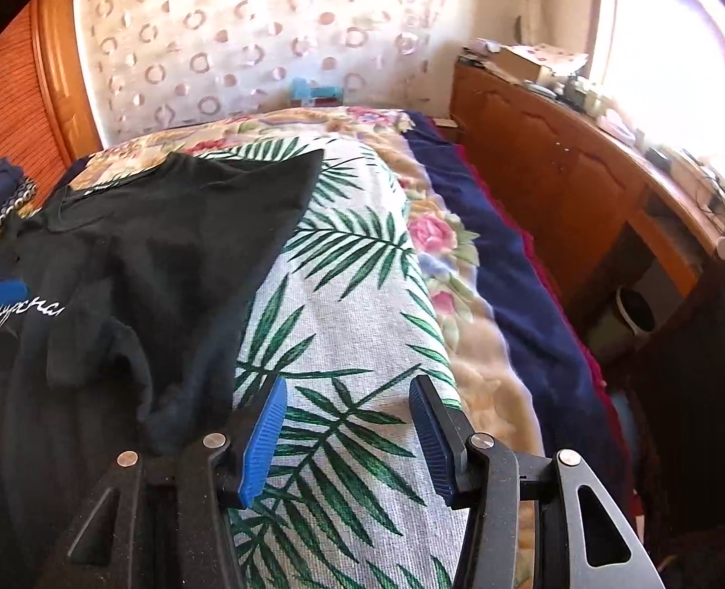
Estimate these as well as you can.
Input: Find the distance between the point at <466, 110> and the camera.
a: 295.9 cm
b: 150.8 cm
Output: b
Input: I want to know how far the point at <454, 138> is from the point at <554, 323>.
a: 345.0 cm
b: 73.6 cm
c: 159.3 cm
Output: c
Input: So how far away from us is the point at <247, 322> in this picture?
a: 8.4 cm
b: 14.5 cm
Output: b
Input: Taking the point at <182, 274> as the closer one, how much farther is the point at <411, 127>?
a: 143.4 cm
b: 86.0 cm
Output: b
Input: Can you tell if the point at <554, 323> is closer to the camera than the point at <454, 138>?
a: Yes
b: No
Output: a
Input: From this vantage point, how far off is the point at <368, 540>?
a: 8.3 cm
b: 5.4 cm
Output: a
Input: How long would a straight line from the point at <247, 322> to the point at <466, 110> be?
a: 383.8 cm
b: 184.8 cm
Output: b
